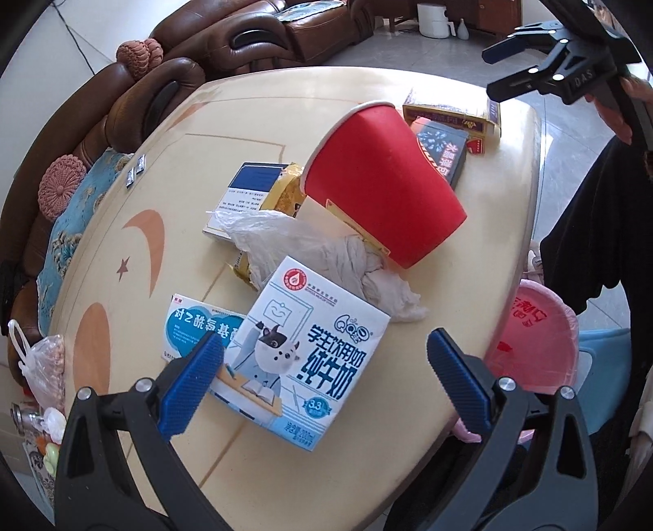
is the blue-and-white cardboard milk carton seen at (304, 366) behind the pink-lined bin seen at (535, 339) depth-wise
no

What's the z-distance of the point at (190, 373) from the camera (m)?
about 0.078 metres

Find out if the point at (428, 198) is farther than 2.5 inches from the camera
yes

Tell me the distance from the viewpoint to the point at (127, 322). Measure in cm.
about 23.4 centimetres

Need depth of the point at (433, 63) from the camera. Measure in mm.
about 1041 millimetres

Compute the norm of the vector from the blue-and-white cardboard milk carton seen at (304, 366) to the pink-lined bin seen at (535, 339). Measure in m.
about 0.486 metres

